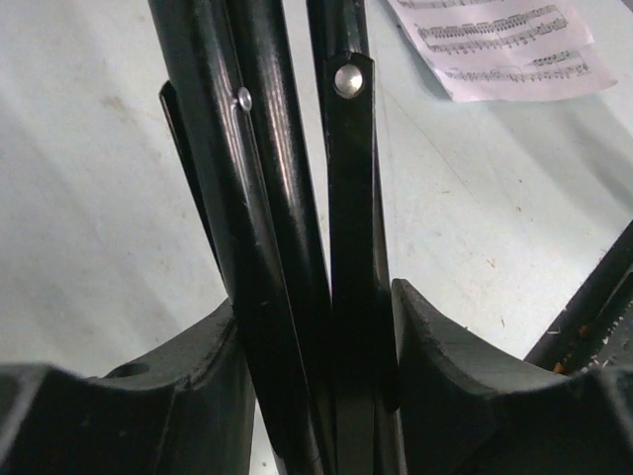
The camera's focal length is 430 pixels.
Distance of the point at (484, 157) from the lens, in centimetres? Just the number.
32.1
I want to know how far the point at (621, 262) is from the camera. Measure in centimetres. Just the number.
33.4
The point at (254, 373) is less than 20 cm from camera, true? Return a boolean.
True
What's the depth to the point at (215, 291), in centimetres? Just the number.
22.1
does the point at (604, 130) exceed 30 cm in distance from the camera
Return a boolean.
True
